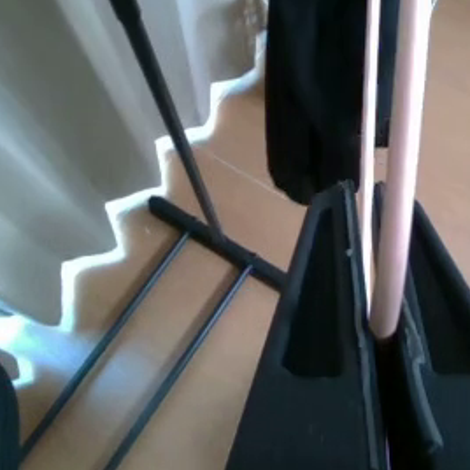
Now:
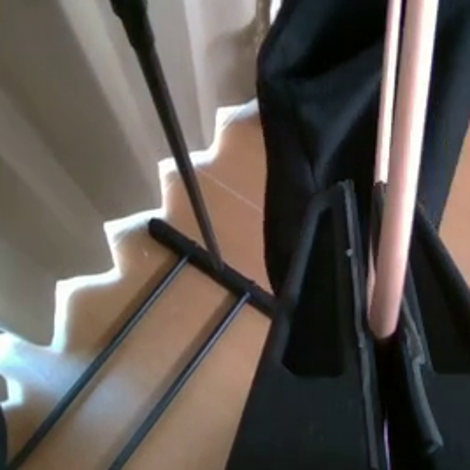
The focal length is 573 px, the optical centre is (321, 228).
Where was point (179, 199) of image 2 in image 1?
[178, 175]
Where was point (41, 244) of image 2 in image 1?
[43, 226]
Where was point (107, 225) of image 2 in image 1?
[109, 205]
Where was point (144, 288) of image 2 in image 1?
[148, 265]
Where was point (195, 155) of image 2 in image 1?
[191, 131]
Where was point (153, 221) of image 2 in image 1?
[153, 199]
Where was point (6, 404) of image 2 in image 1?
[17, 383]
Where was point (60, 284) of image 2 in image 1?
[65, 265]
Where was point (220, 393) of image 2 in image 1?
[227, 364]
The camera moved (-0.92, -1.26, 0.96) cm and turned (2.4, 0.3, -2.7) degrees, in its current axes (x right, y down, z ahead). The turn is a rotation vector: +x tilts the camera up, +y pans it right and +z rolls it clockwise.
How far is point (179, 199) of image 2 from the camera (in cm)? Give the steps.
Same point in image 1: (178, 175)
Lens distortion: small
Without the rotation = (178, 175) rotated by (-2.4, -0.3, 2.7) degrees = (177, 192)
Disparity in y = 192 - 199 = -7 px, too small to triangulate
Depth ≈ 131.7 cm
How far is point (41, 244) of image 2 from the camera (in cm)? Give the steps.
Same point in image 1: (43, 226)
Lens distortion: small
Without the rotation = (43, 226) rotated by (-2.4, -0.3, 2.7) degrees = (39, 237)
Disparity in y = 237 - 244 = -7 px, too small to triangulate
Depth ≈ 101.8 cm
